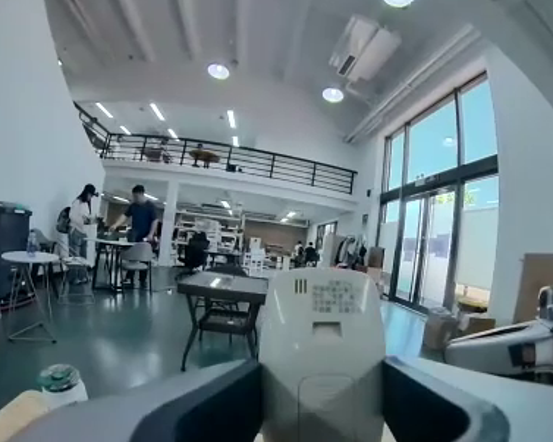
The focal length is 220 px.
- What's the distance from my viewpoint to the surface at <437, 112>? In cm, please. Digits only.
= 371.4
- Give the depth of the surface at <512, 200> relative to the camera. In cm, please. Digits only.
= 177.4
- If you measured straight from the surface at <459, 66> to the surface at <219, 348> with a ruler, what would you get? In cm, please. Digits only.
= 549.2
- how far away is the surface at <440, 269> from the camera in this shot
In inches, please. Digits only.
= 123.4
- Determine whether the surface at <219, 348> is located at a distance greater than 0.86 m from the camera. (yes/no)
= Yes.
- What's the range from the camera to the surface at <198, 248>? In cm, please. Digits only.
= 409.4
